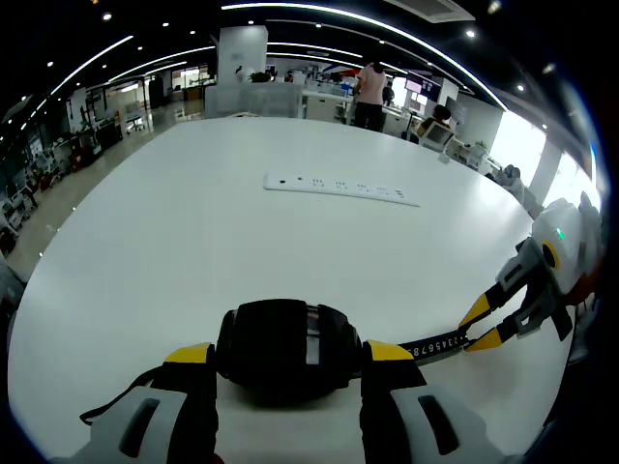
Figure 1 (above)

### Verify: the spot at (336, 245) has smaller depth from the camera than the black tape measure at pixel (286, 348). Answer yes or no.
no

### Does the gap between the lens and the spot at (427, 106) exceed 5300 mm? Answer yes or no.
no

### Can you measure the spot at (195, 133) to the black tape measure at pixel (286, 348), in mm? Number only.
691

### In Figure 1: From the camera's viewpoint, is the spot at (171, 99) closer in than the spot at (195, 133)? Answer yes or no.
no

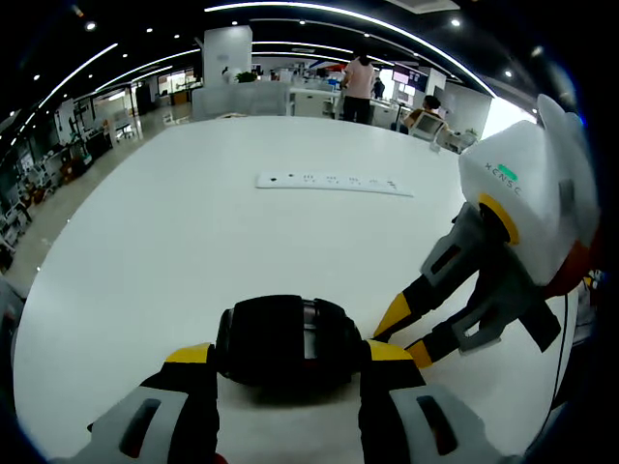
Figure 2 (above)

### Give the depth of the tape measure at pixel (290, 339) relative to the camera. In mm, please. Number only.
82

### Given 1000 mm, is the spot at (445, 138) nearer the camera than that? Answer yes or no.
no

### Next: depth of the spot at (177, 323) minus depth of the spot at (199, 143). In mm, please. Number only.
-315

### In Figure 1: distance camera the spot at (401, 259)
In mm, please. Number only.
245

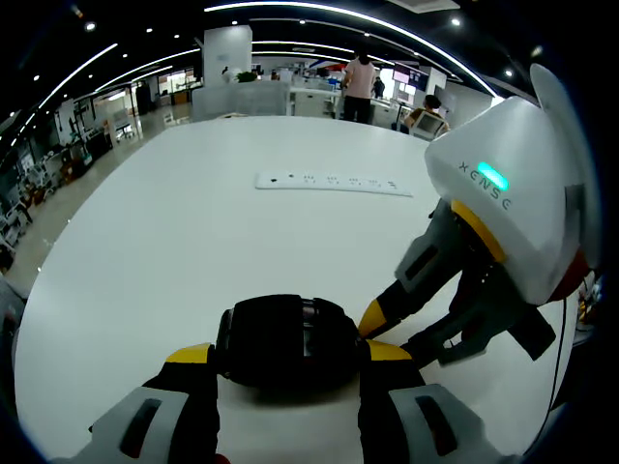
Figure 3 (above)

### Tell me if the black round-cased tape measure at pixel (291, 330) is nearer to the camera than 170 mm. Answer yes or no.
yes

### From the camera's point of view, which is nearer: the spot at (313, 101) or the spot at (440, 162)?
spot at (440, 162)

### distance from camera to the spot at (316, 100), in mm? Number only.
2476

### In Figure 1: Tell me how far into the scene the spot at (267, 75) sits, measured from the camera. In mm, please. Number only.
2642

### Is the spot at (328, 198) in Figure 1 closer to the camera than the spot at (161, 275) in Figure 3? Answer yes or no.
no

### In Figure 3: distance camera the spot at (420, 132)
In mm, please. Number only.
2139

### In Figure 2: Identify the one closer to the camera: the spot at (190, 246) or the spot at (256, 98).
spot at (190, 246)

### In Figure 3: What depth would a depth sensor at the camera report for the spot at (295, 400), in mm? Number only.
127

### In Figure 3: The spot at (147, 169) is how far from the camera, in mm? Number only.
372

